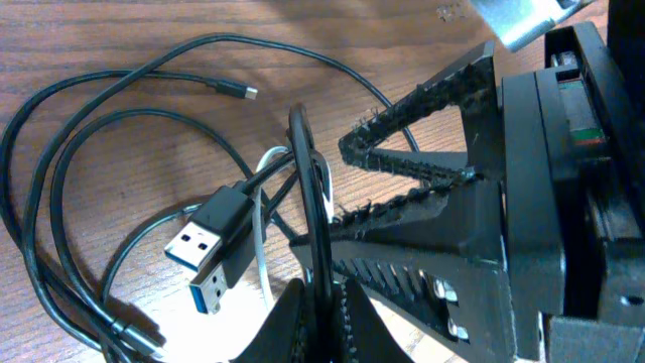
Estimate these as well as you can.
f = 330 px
Which sits further from the lens, the spot at pixel (399, 291) or the spot at pixel (416, 142)? spot at pixel (416, 142)
Which sits further from the lens, the spot at pixel (482, 225) or the spot at pixel (5, 300)? spot at pixel (5, 300)
Which sits further from the lens, the spot at pixel (604, 17) or the spot at pixel (542, 223)? spot at pixel (604, 17)
Range to the spot at pixel (96, 239), in cm? Leave out the unit. 17.1
Give an estimate of the distance between the spot at pixel (542, 223) and the spot at pixel (604, 17). (in cm) Leave out the unit. 56.6
